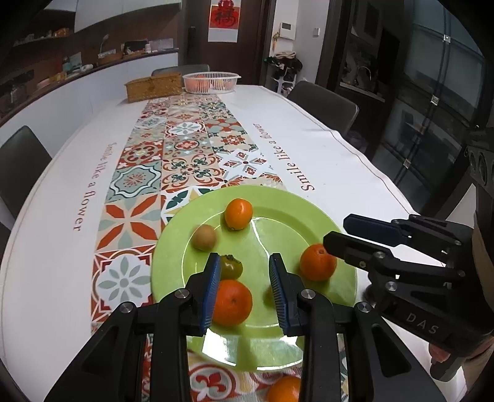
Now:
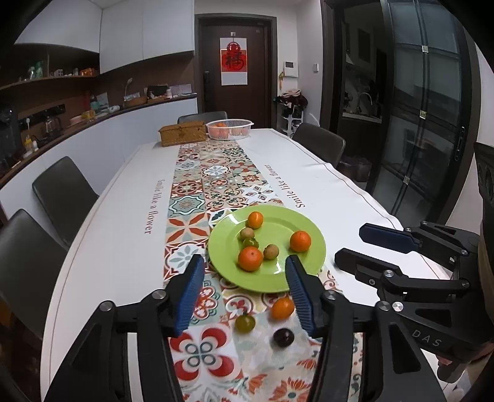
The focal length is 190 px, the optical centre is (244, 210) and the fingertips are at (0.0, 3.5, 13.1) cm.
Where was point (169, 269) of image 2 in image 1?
[98, 302]
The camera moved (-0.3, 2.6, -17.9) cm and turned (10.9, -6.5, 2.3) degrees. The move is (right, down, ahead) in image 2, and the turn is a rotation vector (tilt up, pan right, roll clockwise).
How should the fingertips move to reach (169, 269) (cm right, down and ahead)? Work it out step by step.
Match in image 1: (98, 302)
Lens distortion: too large to triangulate
Depth by eye ~ 31.8 cm
Right of the camera ~ -13.8 cm
Down from the camera ~ 10.9 cm
Offset = (right, down, depth) - fingertips = (-13.8, 10.9, 31.8) - (0.0, 3.5, 13.1) = (-13.8, 7.4, 18.7) cm
If I closed now, would that point be between the fingertips? no
